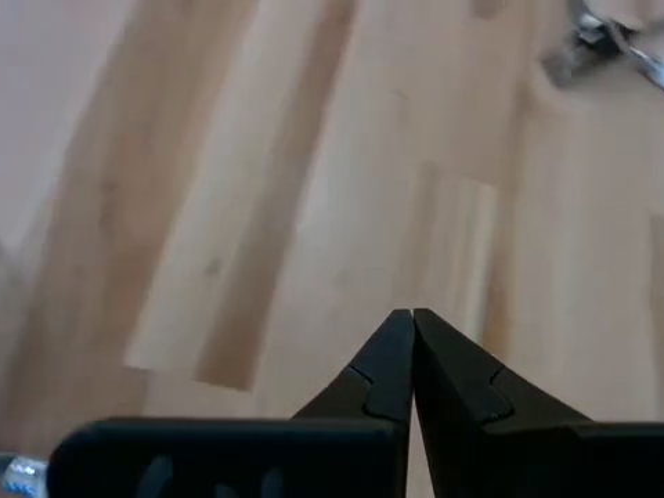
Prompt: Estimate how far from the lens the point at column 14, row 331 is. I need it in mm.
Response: Estimated at 158 mm.

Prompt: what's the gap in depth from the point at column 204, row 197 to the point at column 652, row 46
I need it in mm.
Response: 80 mm.

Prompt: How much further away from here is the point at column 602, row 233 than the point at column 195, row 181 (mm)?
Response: Looks like 37 mm.

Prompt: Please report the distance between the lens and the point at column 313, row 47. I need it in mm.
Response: That's 208 mm.

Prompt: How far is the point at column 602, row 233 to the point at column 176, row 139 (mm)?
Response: That's roughly 208 mm.

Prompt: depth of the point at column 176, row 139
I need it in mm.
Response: Close to 185 mm.

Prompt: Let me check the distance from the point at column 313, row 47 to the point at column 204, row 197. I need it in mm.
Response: ~88 mm

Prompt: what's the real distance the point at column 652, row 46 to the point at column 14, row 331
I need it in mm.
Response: My estimate is 357 mm.

